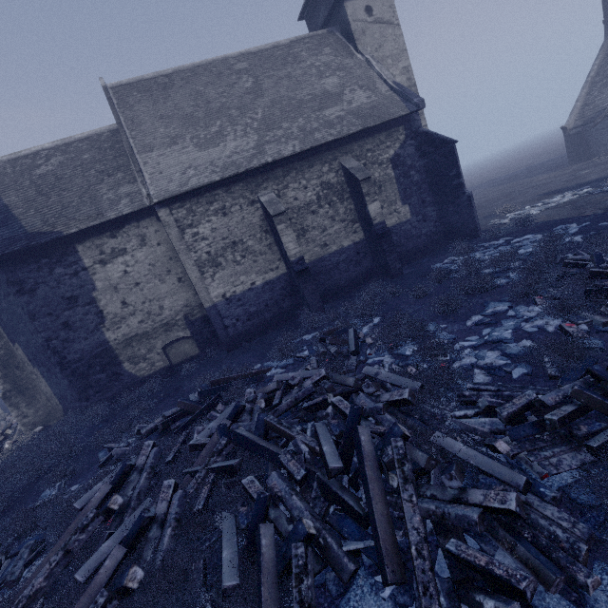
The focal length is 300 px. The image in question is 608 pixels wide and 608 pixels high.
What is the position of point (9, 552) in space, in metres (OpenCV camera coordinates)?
(-6.09, 5.15, 6.30)

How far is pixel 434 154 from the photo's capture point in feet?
49.6

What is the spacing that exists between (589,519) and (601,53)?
37978 millimetres

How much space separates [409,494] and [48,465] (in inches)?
443

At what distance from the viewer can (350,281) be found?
15.2 meters

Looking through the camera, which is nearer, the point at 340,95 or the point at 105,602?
the point at 105,602

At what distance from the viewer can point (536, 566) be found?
9.10 feet

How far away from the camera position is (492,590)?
2.80 meters

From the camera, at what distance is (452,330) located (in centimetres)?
785

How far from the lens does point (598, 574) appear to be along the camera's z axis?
2.70 metres

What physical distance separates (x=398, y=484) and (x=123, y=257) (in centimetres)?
1310

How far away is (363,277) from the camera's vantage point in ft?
50.4

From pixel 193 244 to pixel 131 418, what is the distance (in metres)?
7.00

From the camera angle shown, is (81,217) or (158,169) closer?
(81,217)

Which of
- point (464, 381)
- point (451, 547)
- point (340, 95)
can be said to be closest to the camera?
point (451, 547)

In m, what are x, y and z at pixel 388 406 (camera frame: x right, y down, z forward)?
(1.46, 1.78, 5.29)

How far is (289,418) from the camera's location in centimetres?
669

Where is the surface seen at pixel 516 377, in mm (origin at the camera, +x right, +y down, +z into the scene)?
(3732, 1294, 5344)

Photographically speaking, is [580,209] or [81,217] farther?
[580,209]

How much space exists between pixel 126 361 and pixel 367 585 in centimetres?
1297

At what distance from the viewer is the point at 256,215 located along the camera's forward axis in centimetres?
1346

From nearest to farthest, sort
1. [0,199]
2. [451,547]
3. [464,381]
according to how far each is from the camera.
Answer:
[451,547]
[464,381]
[0,199]

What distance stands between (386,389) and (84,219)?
12.7 meters
